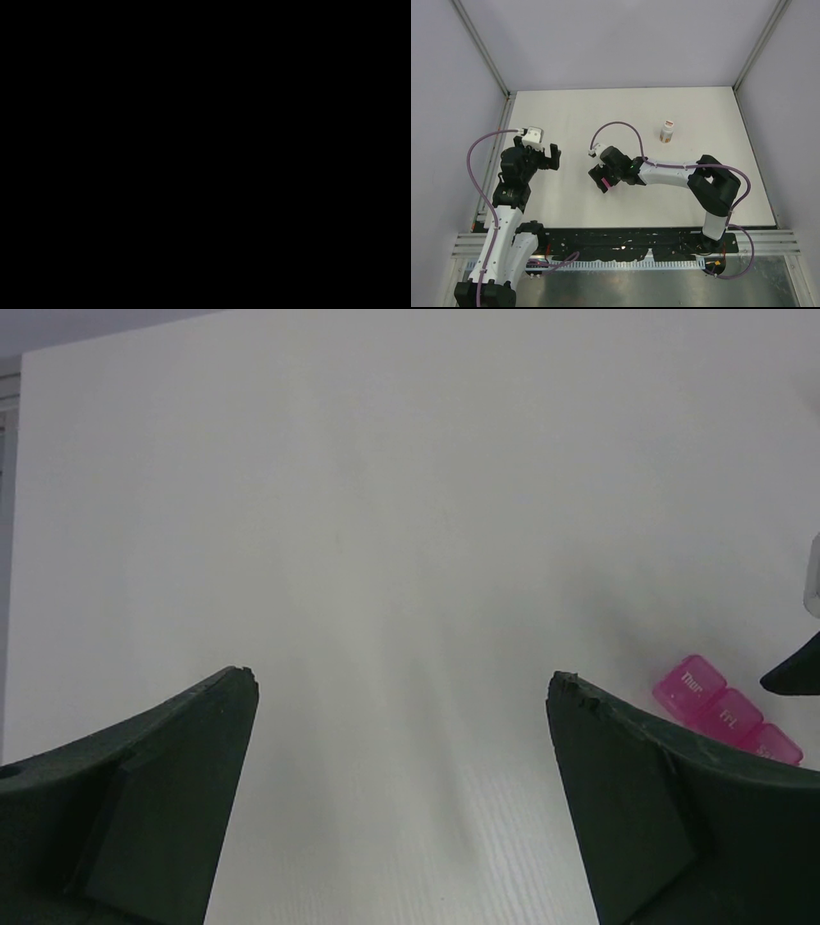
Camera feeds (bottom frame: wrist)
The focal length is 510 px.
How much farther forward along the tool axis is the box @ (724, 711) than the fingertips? 7.1 centimetres.
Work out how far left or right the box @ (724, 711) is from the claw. 19.9 centimetres to the right or so.
